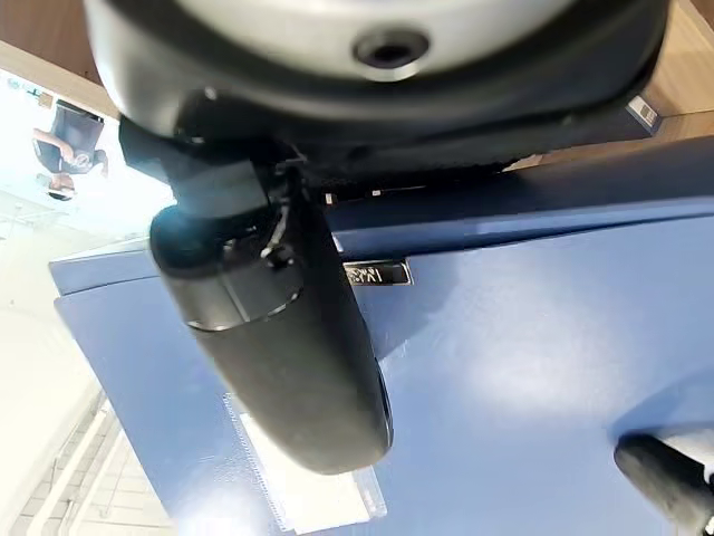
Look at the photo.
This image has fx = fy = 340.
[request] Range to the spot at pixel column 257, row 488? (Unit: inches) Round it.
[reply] 6
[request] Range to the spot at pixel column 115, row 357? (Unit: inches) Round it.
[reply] 5
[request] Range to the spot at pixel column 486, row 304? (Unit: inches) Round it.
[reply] 4
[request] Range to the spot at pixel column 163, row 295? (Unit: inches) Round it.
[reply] 4
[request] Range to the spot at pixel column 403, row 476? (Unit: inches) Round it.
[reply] 6
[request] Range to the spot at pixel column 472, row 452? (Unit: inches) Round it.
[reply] 6
